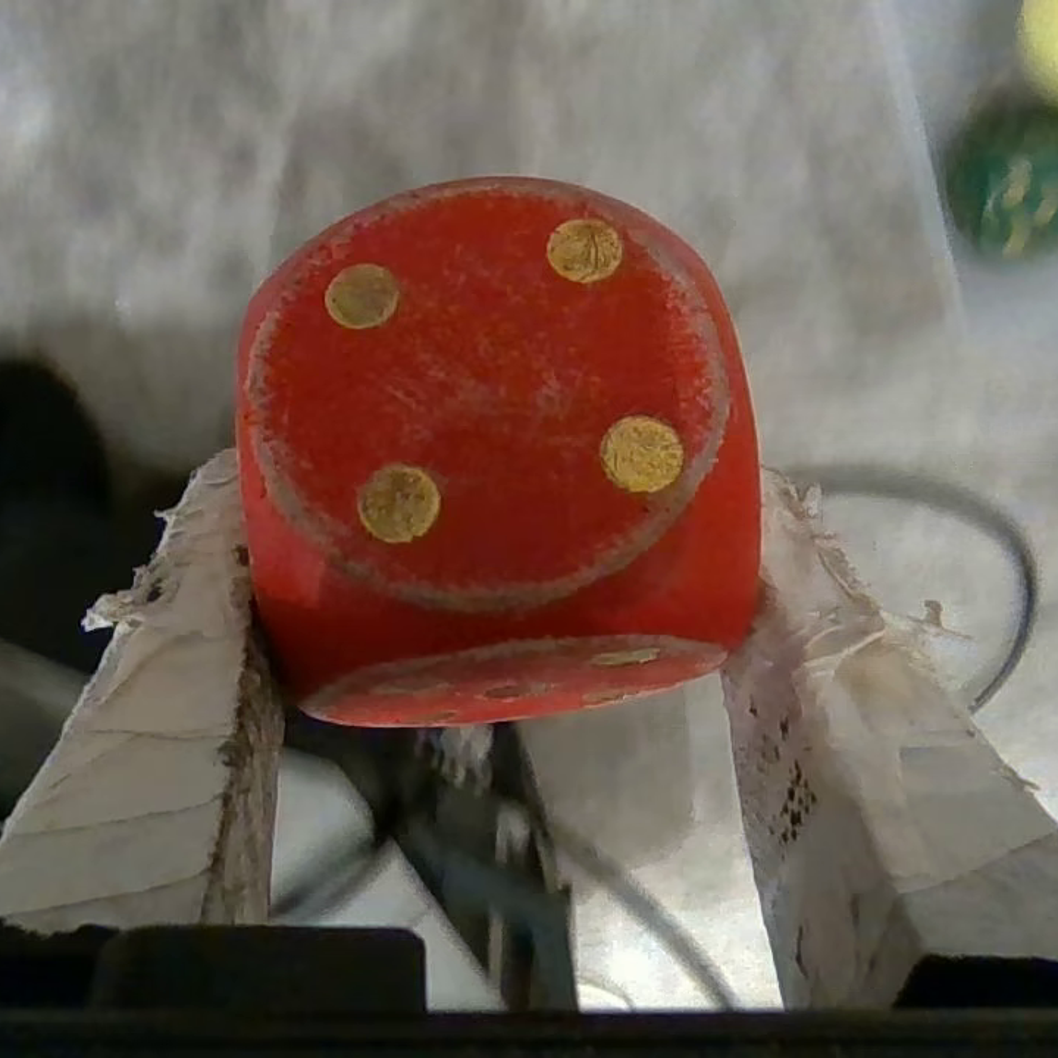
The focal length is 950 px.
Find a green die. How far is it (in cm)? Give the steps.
Location: (1030, 181)
Edges: (1033, 105), (1033, 254)
Size in pixels = 254 - 105 = 149 px
Physical size ≈ 5.7 cm
Distance from the camera = focal length · physical size / size in pixels = 950 · 5.7 / 149 = 36.3 cm
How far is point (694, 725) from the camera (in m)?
0.637
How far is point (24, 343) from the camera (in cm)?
53.2
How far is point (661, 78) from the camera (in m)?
0.402
